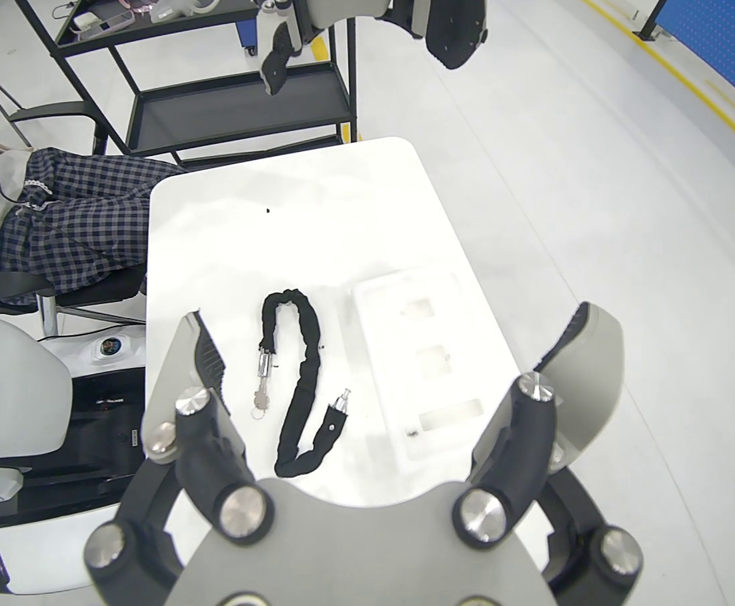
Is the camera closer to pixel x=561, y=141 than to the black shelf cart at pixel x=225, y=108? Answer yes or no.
no
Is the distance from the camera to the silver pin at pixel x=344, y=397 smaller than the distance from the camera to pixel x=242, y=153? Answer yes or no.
yes
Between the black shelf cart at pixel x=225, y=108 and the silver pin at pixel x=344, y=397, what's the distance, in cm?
114.2 centimetres
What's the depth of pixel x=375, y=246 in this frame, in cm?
61.9 centimetres
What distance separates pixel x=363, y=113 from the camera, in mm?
1675 millimetres
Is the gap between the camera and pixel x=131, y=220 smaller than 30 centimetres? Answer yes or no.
no
